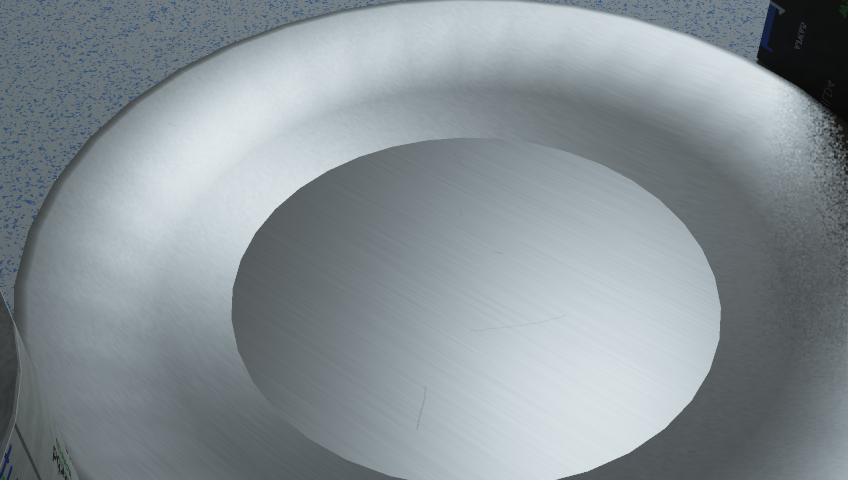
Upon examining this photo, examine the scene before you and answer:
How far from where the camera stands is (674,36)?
30.1 cm

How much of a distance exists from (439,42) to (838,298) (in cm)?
13.9

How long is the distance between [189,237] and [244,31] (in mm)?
115

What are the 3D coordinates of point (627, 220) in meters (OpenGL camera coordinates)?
(0.054, 0.005, -0.272)

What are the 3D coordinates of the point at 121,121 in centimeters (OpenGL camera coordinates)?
(-8.0, 3.1, -27.3)

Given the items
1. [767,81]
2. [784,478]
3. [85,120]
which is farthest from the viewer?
[85,120]

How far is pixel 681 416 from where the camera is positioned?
22.4 cm

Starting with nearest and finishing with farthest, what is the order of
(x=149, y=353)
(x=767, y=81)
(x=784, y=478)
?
(x=784, y=478), (x=149, y=353), (x=767, y=81)

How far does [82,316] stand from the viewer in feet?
0.749

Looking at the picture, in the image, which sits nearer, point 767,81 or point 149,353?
point 149,353

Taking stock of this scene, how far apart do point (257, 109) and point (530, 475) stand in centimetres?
13.5

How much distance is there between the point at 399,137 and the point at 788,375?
5.04 inches

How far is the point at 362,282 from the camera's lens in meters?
0.256

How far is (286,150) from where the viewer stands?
0.948 feet

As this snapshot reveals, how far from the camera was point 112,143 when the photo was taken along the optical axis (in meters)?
0.268

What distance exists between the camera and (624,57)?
0.993 feet

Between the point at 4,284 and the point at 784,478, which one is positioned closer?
the point at 784,478

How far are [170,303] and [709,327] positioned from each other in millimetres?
127

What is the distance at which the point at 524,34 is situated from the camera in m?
0.311

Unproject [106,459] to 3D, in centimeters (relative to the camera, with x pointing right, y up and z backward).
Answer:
(-6.0, -4.2, -19.6)

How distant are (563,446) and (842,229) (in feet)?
0.294

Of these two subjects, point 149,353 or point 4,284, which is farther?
point 4,284

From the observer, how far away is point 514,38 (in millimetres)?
311
